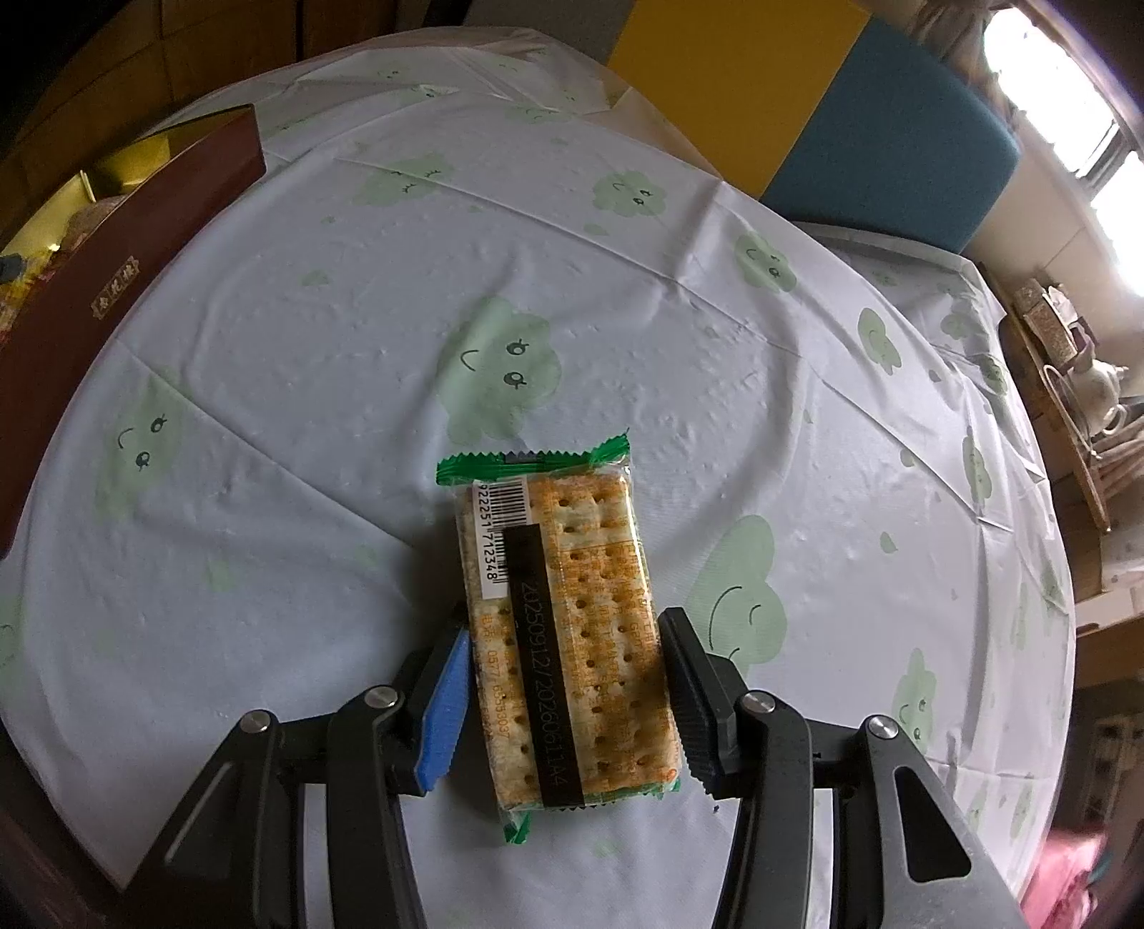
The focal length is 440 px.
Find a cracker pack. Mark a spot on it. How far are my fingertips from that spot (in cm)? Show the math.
Where the fingertips would meet: at (571, 620), depth ~ 12.9 cm
Cracker pack: at (562, 614), depth ~ 10.6 cm
Forward = object depth - fingertip depth = 10.6 - 12.9 = -2.3 cm
Right of the fingertips ~ -0.3 cm
Down from the fingertips ~ -0.8 cm
Distance = sqrt(forward**2 + right**2 + down**2) = sqrt((-2.3)**2 + (-0.3)**2 + (-0.8)**2) = 2.5 cm
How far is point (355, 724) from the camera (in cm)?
6.6
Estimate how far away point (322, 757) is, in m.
0.062
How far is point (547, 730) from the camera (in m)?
0.095
